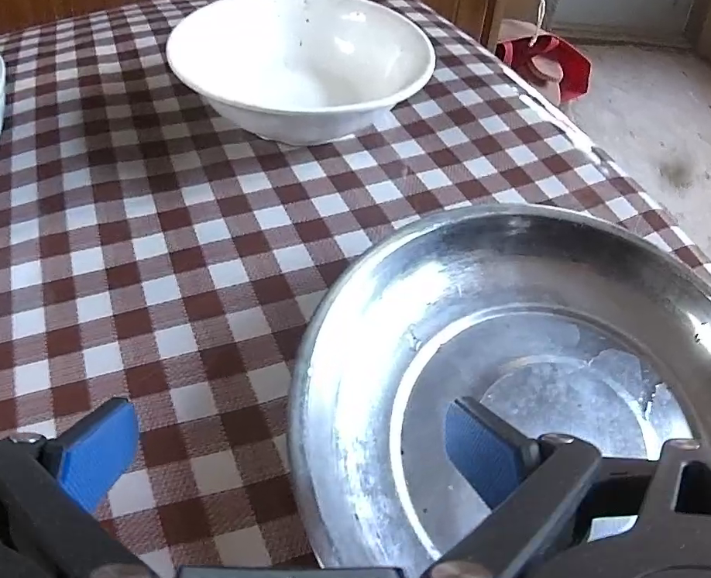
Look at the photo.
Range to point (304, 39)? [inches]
I'd estimate 13.8 in.
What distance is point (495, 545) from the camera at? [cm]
I'd say 6.8 cm.
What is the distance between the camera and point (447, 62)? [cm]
It's roughly 38.1 cm from the lens.
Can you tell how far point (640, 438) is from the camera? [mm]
It's about 209 mm away.
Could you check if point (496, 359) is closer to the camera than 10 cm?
No
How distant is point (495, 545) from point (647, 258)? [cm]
Around 21.3 cm.
